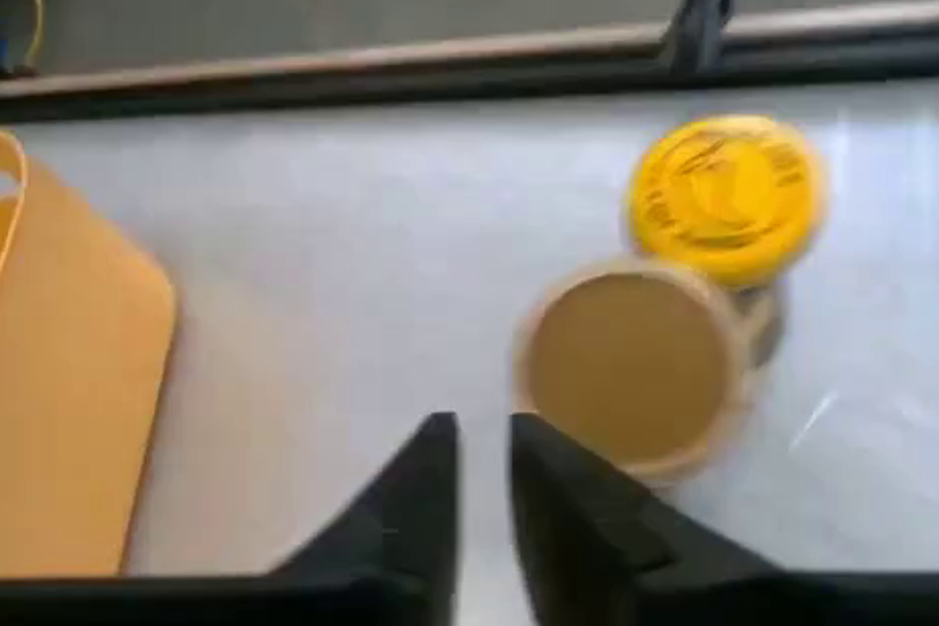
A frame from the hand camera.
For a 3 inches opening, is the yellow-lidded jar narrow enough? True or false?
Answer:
True
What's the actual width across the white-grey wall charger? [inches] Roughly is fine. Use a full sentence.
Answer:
The camera can't see the white-grey wall charger from here.
